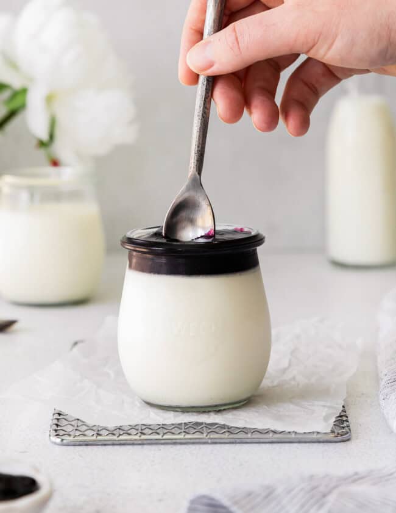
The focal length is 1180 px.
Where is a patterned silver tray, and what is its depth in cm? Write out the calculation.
Location: (183, 434)
Opposite edges: (49, 431), (349, 434)
Apparent size = √((349 − 49)² + (434 − 431)²) = 300 px
Real size ≈ 13.3 cm
Depth = focal length × real size / apparent size = 1180 × 13.3 / 300 = 52.3 cm
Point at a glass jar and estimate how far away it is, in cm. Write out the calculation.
Location: (195, 320)
Opposite edges: (191, 241), (197, 410)
Apparent size = √((197 − 191)² + (410 − 241)²) = 169 px
Real size ≈ 7.7 cm
Depth = focal length × real size / apparent size = 1180 × 7.7 / 169 = 53.8 cm
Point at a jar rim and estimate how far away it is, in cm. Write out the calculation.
Location: (194, 247)
Opposite edges: (121, 243), (264, 240)
Apparent size = √((264 − 121)² + (243 − 240)²) = 143 px
Real size ≈ 6.5 cm
Depth = focal length × real size / apparent size = 1180 × 6.5 / 143 = 53.6 cm
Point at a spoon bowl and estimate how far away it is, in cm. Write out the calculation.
Location: (190, 213)
Opposite edges: (183, 241), (198, 176)
Apparent size = √((198 − 183)² + (241 − 176)²) = 67 px
Real size ≈ 3.1 cm
Depth = focal length × real size / apparent size = 1180 × 3.1 / 67 = 54.6 cm
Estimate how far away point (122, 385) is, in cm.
59.0
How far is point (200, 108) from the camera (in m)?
0.569
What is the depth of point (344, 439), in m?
0.522
